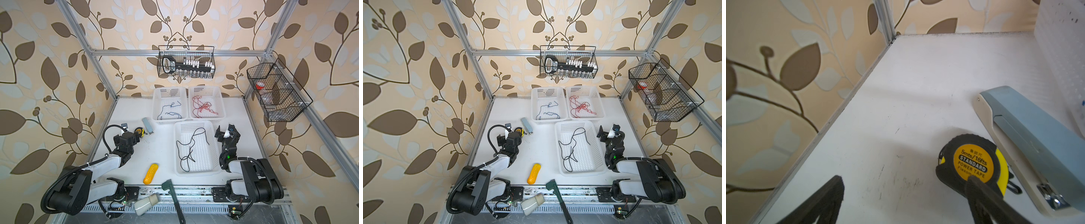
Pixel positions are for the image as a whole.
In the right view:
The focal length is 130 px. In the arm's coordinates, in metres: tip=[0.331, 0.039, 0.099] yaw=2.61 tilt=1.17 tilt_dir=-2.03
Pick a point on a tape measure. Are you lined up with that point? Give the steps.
Tape measure: pixel (972, 164)
Spot straight below the gripper: (915, 201)
Gap right in the image ≈ 0.070 m
Gap up in the image ≈ 0.026 m
Image right, in the arm's axes = (cos(yaw), sin(yaw)) = (cos(2.61), sin(2.61)) = (-0.862, 0.507)
Image up, in the arm's axes = (-sin(yaw), cos(yaw)) = (-0.507, -0.862)
Move = gap right × image right + gap up × image up = 0.070 × (-0.862, 0.507) + 0.026 × (-0.507, -0.862) = (-0.074, 0.013) m
Target = tip + move = (0.331, 0.039) + (-0.074, 0.013) = (0.257, 0.052) m
Length of the move = √((-0.074)² + 0.013²) = 0.075 m
Lined up (within 0.02 m)? 0.075 ≥ 0.02, so no
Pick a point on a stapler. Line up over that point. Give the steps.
Stapler: pixel (1029, 139)
Spot straight below the gripper: (915, 201)
Gap right in the image ≈ 0.124 m
Gap up in the image ≈ 0.039 m
Image right, in the arm's axes = (cos(yaw), sin(yaw)) = (cos(2.61), sin(2.61)) = (-0.862, 0.507)
Image up, in the arm's axes = (-sin(yaw), cos(yaw)) = (-0.507, -0.862)
Move = gap right × image right + gap up × image up = 0.124 × (-0.862, 0.507) + 0.039 × (-0.507, -0.862) = (-0.127, 0.029) m
Target = tip + move = (0.331, 0.039) + (-0.127, 0.029) = (0.204, 0.068) m
Length of the move = √((-0.127)² + 0.029²) = 0.130 m
Lined up already (within 0.02 m)? 0.130 ≥ 0.02, so no
